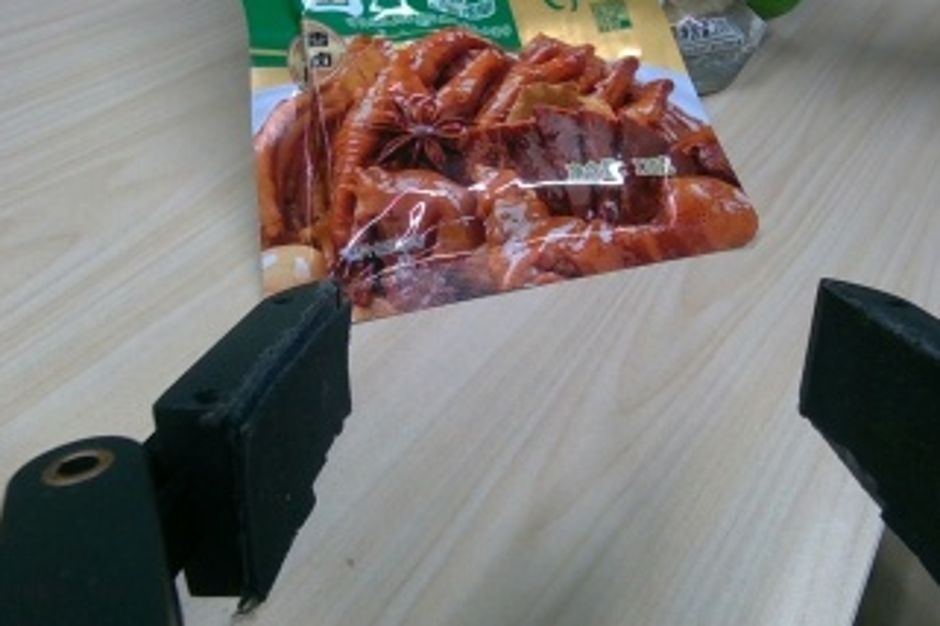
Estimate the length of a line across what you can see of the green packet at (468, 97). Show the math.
Real size ≈ 15.5 cm
Endpoints: (256, 128), (683, 67)
Apparent size = √((683 - 256)² + (128 - 67)²) = 431 px
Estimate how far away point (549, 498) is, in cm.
15.6
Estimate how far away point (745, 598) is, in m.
0.144
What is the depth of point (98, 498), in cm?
6.0
